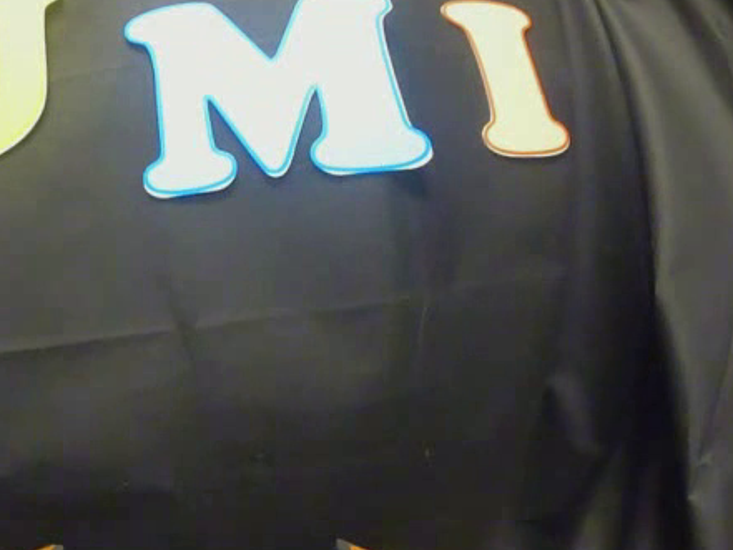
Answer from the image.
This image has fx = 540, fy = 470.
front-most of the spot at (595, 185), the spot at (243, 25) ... the spot at (243, 25)
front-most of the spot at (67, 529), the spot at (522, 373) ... the spot at (67, 529)
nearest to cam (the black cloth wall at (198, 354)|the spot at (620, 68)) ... the black cloth wall at (198, 354)
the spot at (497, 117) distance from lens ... 76.8 cm
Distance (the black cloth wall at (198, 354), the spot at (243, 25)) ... 50.2 cm
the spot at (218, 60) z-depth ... 63.3 cm
